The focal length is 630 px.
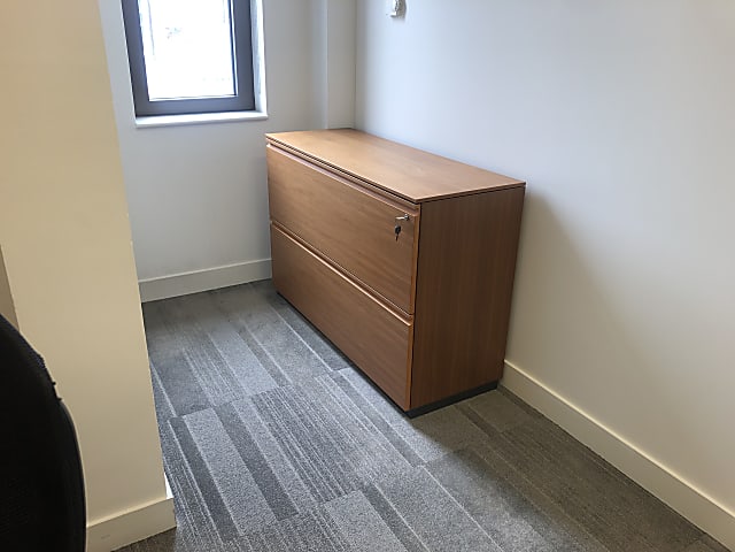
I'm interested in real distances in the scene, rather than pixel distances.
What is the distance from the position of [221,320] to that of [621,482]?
187cm

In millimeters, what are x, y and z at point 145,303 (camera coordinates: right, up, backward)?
(-1124, -137, -3182)

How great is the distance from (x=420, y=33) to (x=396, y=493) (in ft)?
5.89

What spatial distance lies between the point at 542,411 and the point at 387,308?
70 centimetres

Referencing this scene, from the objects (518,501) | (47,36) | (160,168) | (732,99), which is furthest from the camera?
(160,168)

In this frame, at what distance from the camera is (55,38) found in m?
1.27

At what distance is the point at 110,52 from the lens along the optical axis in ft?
8.89

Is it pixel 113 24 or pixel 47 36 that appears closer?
pixel 47 36

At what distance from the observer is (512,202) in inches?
85.6

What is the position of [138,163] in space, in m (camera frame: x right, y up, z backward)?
(-1.08, 0.53, -2.96)

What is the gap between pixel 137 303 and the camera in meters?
1.54

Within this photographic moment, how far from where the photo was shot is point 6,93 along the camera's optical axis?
1257mm

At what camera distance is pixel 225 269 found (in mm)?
3348

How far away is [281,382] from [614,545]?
133cm

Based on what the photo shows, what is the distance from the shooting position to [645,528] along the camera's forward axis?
1.84 meters

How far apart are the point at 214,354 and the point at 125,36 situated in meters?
1.47

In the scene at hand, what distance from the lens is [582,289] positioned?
2086 mm

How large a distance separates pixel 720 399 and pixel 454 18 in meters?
1.61

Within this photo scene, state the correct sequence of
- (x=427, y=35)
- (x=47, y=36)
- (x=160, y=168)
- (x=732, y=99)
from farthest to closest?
(x=160, y=168) > (x=427, y=35) > (x=732, y=99) > (x=47, y=36)

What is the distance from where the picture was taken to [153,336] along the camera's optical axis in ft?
9.39

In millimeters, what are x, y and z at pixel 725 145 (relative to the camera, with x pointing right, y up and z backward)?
(909, 331, -1599)

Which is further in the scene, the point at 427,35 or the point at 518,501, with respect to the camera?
the point at 427,35

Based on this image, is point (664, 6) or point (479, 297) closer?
point (664, 6)
